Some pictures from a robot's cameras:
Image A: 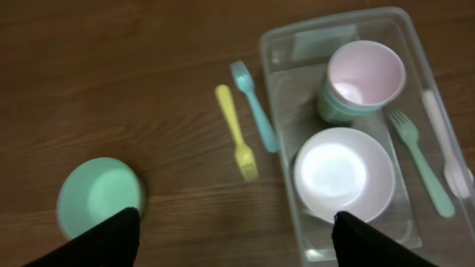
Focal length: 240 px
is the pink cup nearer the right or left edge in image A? Right.
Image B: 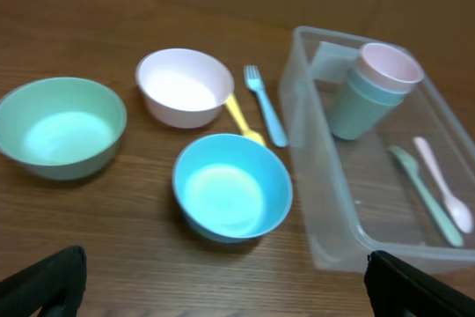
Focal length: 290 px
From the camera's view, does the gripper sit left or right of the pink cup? Left.
